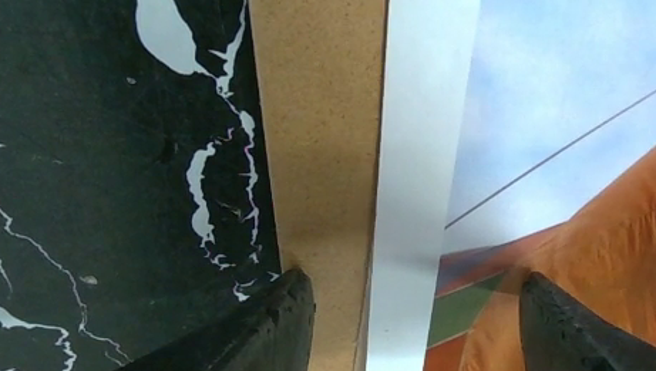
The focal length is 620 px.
[request] How far into the scene is the spot at pixel (493, 351), counting from the camera, in cm? Just the number.
[reply] 17.0
[request] Camera-to-spot at pixel (356, 192) range, in cm? Just the number.
[reply] 13.7
[request] the depth at the spot at pixel (236, 68), in cm? Just the number.
[reply] 11.9
[request] Is the camera more than 4.9 centimetres away from the spot at pixel (174, 58)? (Y/N)
[reply] Y
[request] How far is the spot at pixel (174, 307) from me, looking through this camera, in cm? Just the number.
[reply] 15.5
[request] For this image, determine the depth of the spot at pixel (537, 218). Give it in cm. Just the number.
[reply] 14.2
